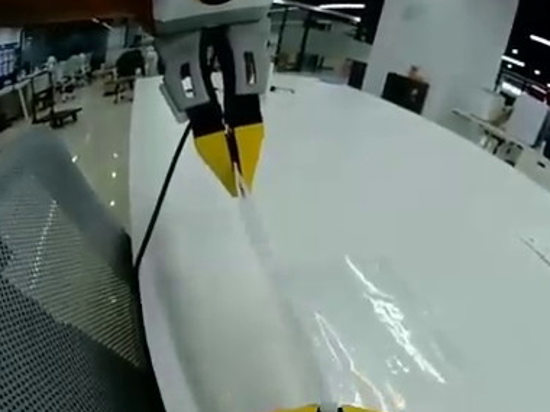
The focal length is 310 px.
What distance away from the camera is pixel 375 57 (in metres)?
2.43

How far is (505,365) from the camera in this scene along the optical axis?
0.20 m

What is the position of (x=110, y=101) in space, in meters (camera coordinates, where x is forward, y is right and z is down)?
(4.275, -2.696, -1.767)

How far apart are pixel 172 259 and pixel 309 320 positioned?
5.82 inches

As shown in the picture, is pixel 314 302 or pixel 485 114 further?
pixel 485 114

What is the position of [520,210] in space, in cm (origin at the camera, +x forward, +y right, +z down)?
(55.5, 57.1, -1.4)

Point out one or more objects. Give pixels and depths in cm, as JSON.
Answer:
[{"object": "glinting bag", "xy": [364, 330], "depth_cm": 24.0}, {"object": "table", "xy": [515, 365], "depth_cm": 20.1}]

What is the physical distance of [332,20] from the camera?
468.9cm

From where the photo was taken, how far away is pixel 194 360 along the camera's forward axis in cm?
20.1

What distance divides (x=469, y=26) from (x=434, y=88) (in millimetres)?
759

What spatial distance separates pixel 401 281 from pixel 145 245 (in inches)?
10.93

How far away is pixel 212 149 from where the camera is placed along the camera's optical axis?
0.20m

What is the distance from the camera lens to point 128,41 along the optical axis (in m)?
4.53

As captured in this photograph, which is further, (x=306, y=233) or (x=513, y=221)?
(x=513, y=221)

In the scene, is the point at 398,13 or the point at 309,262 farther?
the point at 398,13

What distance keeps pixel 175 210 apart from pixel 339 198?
0.753ft

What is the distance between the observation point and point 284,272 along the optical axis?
11.62 inches

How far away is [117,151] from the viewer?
2617mm
